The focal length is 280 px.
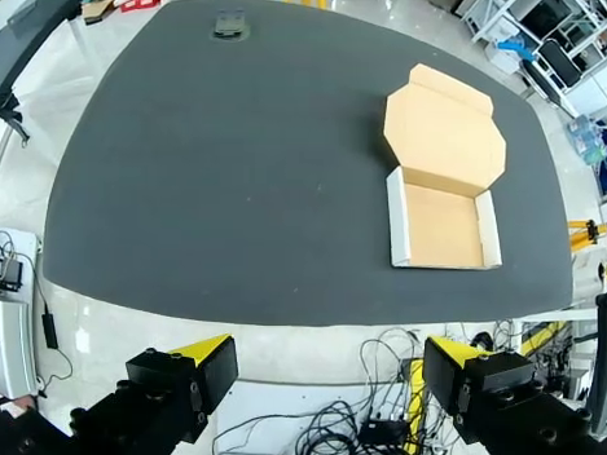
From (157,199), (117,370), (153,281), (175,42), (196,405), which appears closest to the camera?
(196,405)

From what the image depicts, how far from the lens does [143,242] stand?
0.321m

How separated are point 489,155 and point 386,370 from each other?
0.981 metres

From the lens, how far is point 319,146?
40.4cm

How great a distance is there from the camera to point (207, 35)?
17.11 inches

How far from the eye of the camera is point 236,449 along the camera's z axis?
77.4cm

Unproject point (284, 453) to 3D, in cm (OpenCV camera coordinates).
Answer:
(-10.3, 87.4, 79.6)

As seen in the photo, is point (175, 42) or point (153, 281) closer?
point (153, 281)

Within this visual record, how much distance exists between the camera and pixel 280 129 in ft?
1.313

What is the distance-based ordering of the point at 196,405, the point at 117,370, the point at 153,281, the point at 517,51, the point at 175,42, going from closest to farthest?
the point at 196,405
the point at 153,281
the point at 175,42
the point at 117,370
the point at 517,51

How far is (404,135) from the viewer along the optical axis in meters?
0.365

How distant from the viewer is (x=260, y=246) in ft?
1.146

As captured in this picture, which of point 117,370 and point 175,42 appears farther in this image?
point 117,370

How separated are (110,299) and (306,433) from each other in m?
0.906

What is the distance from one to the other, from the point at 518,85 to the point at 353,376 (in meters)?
3.312

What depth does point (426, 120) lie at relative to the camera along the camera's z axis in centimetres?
36.7

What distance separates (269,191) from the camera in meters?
0.371

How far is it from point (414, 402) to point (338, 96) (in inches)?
48.67

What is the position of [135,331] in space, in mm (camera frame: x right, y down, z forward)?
(-712, 416, 922)

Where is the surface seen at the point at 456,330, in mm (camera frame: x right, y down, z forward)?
(755, 513, 1141)

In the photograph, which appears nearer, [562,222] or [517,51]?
[562,222]

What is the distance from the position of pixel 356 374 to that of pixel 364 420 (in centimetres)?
20.9

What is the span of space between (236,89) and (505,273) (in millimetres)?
590
